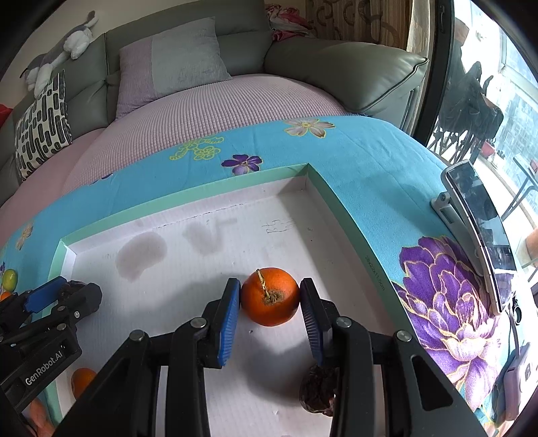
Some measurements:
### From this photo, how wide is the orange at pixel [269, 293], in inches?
1.3 inches.

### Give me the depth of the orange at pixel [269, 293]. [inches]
4.3 inches.

